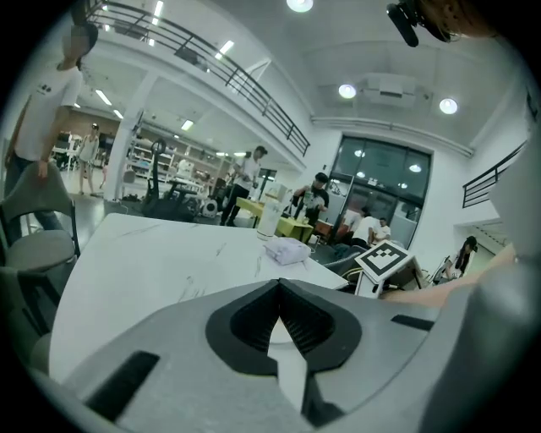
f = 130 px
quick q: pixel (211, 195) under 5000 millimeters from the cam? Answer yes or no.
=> yes
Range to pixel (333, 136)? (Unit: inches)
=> 176.6
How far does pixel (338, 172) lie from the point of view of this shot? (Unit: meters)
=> 4.575
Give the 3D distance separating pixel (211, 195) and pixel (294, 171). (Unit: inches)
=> 148.8
